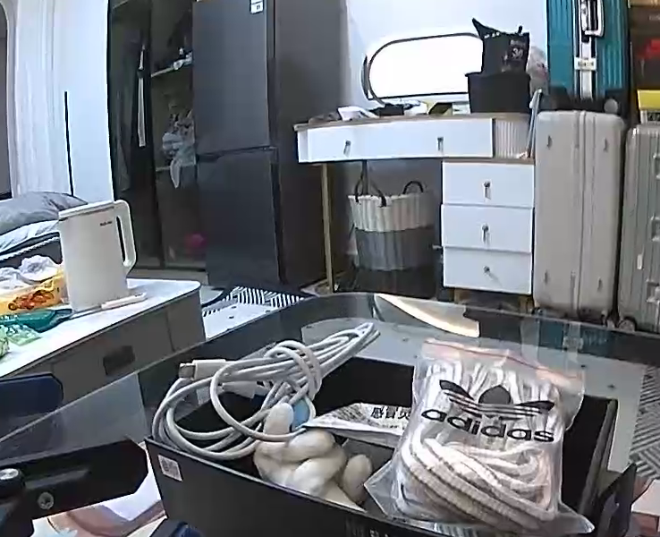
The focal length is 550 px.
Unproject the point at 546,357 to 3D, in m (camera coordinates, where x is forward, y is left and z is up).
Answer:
(0.472, -0.198, -0.079)

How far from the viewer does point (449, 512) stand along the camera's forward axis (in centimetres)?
15.4

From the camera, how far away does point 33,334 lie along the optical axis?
98.4 cm

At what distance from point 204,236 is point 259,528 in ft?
8.407

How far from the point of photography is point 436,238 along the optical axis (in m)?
2.208

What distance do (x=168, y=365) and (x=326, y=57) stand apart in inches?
88.35

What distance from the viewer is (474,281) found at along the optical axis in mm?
1993

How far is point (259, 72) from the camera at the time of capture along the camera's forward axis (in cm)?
226.7

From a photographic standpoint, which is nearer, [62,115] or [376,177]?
[376,177]

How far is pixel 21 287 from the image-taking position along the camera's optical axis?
1201 mm

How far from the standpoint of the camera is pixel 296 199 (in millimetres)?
2415

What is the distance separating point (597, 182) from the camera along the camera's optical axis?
5.378 feet

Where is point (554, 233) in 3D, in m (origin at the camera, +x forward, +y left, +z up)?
(1.761, -0.753, 0.138)

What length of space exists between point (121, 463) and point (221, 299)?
7.672 feet

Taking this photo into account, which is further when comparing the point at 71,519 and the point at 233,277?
the point at 233,277

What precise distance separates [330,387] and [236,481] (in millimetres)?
119

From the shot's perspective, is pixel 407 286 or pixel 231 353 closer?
pixel 231 353

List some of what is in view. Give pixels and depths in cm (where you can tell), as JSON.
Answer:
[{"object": "white soft toy", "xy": [316, 458], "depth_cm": 20.9}, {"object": "white kettle", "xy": [98, 252], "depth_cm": 114.1}, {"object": "coiled white cable", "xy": [246, 390]}]
